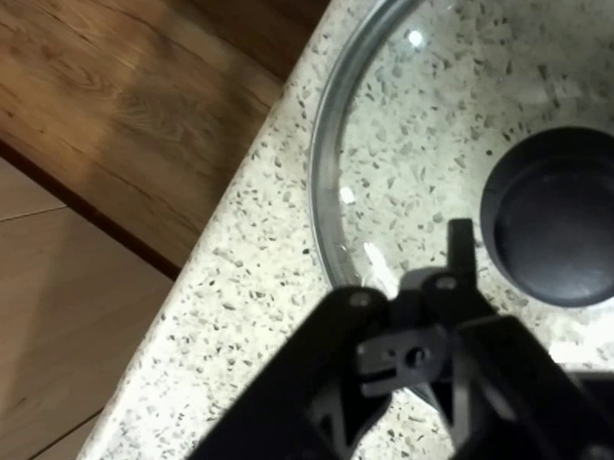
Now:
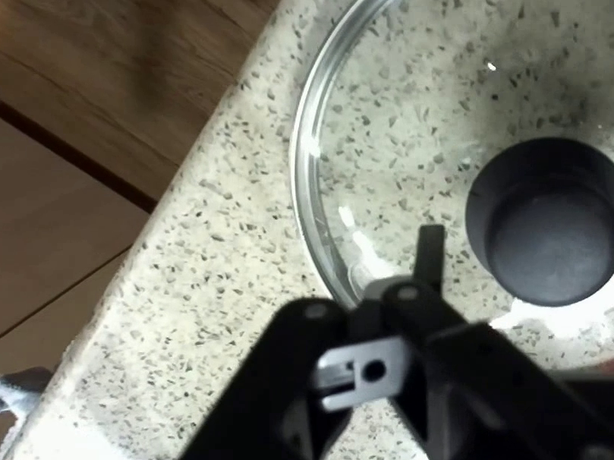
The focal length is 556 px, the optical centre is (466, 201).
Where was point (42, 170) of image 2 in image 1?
[126, 272]
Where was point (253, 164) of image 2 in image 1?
[262, 230]
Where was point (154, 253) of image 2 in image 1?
[171, 324]
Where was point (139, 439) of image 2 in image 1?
out of view
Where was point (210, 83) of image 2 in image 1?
hidden
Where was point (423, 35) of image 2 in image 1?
[416, 96]
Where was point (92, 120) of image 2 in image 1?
[174, 225]
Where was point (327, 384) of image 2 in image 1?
on the gripper
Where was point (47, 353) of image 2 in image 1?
hidden
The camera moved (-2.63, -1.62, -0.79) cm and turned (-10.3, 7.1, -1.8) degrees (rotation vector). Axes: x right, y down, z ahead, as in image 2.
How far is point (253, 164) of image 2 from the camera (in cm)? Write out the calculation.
In image 1: (262, 230)
Lens distortion: small
With the camera's turn undone = (262, 230) rotated by (10.3, -7.1, 1.8) degrees = (178, 120)
Disparity in x = 178 - 253 = -75 px
Pixels from centre = 178 - 466 = -288 px
Depth = (focal length × move right - pixels from centre × move ahead) / disparity = (556 × (-2.63) - (-288) × (-0.79)) / (-75) = (-1462.28 - 227.52) / (-75) = -1689.8 / (-75) = 22.5 cm
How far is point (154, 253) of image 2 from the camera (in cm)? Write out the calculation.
In image 1: (171, 324)
Lens distortion: small
With the camera's turn undone = (171, 324) rotated by (10.3, -7.1, 1.8) degrees = (82, 217)
Disparity in x = 82 - 154 = -72 px
Pixels from centre = 82 - 466 = -384 px
Depth = (focal length × move right - pixels from centre × move ahead) / disparity = (556 × (-2.63) - (-384) × (-0.79)) / (-72) = (-1462.28 - 303.36) / (-72) = -1765.64 / (-72) = 24.5 cm
